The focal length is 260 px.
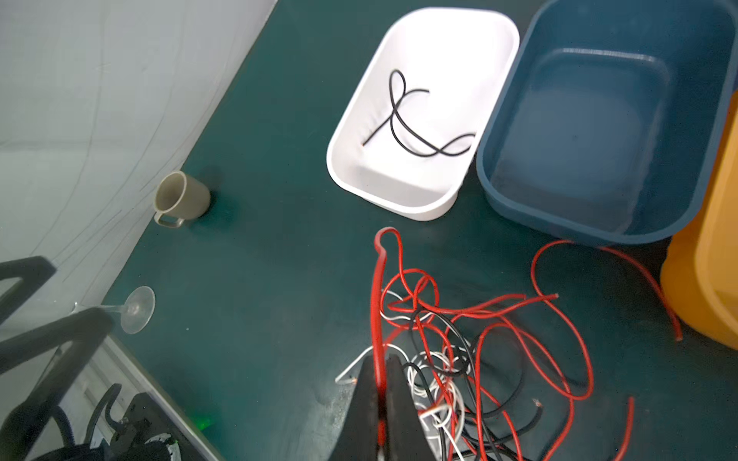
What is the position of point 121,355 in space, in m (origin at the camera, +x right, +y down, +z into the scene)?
(-0.405, 0.194, 0.402)

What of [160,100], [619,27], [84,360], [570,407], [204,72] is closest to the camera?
[84,360]

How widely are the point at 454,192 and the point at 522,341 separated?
0.151 meters

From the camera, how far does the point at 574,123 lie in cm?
29.6

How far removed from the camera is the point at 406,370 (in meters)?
0.275

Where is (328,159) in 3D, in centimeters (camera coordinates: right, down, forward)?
(-6.2, -7.0, 30.8)

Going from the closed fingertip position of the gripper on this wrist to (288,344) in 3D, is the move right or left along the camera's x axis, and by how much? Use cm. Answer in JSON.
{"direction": "left", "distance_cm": 11.6}

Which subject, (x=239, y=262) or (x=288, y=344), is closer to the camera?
(x=288, y=344)

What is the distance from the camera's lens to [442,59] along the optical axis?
36.3 centimetres

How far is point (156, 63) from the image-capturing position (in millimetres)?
443

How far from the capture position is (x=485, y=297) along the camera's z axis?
27.4 cm

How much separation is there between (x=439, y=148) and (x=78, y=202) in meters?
0.567

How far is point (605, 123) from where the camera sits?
0.287m

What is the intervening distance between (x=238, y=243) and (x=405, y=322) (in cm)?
27.9

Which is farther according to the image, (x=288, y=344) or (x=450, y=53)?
(x=450, y=53)

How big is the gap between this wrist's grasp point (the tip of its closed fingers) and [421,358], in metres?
0.200

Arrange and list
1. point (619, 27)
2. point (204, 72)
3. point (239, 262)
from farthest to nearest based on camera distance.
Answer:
point (204, 72) > point (239, 262) > point (619, 27)

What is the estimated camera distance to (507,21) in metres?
0.288

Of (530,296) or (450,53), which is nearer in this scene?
(530,296)

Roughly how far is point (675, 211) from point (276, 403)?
1.398 feet

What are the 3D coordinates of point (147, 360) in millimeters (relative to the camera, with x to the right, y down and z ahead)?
(-350, 193, 384)

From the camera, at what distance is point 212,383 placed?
1.118 ft

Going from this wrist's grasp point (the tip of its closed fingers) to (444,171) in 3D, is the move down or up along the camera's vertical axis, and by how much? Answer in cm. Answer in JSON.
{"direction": "up", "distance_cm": 11.0}

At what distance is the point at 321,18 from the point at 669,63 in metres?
0.526

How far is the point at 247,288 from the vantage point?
1.207 feet

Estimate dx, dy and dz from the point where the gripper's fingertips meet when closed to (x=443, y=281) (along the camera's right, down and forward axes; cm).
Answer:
(7.1, 1.2, 19.7)

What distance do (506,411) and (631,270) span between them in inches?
6.73
